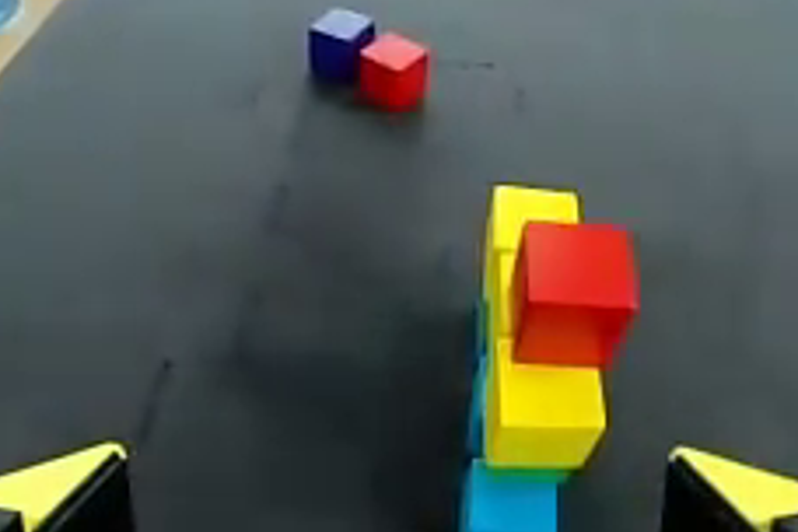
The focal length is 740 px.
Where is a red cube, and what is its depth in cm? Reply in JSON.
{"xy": [575, 264], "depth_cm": 20.2}
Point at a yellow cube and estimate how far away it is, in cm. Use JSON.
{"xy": [544, 411], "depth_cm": 19.8}
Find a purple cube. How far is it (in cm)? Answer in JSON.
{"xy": [341, 33], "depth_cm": 44.1}
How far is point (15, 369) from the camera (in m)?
0.294
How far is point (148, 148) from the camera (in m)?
0.404
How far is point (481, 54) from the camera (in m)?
0.491
